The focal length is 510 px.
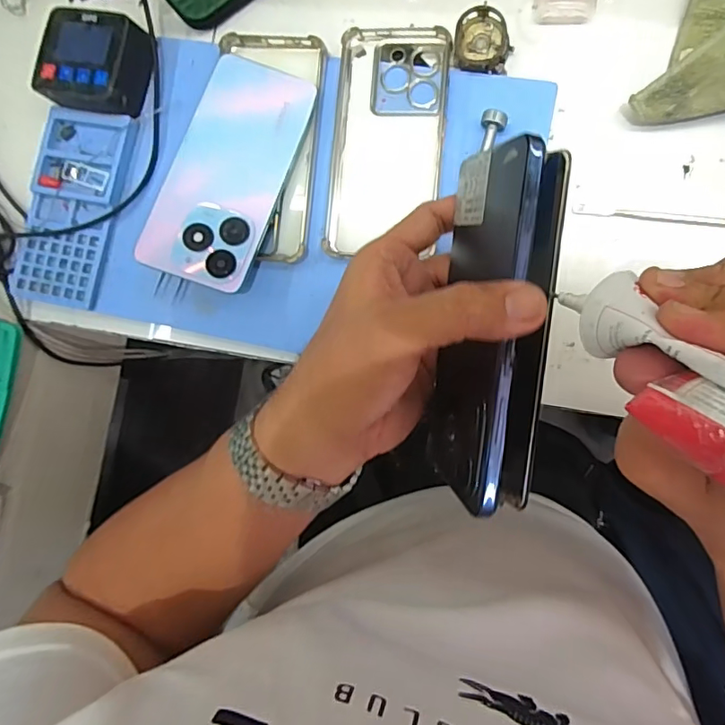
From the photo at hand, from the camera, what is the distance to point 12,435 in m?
0.458

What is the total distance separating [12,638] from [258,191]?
27.9 centimetres

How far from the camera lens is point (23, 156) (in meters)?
0.455

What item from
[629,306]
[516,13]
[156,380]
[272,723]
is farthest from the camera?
[156,380]

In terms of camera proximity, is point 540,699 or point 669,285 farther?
point 540,699

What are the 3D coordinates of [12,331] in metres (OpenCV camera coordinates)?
(-0.262, -0.030, 0.438)

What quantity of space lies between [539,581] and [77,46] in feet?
1.608

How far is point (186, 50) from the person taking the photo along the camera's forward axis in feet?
1.294

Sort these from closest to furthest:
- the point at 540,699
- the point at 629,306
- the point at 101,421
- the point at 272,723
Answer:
the point at 629,306 → the point at 272,723 → the point at 540,699 → the point at 101,421

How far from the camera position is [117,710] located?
0.235 m

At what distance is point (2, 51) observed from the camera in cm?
46.4

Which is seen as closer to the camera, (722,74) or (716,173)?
(722,74)

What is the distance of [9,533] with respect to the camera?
1.600 ft

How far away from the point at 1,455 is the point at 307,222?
0.302m

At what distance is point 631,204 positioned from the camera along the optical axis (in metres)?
0.316

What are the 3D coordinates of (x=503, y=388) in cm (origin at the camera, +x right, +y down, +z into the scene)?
(6.0, 0.9, 20.9)

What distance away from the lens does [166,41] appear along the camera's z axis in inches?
15.65

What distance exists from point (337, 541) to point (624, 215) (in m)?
0.313

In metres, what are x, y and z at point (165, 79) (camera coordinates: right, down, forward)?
(-0.148, -0.221, 0.398)

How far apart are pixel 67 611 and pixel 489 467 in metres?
0.278

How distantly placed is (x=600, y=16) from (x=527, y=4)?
2.14 inches

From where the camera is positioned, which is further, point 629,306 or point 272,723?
point 272,723

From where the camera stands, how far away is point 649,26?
12.25 inches
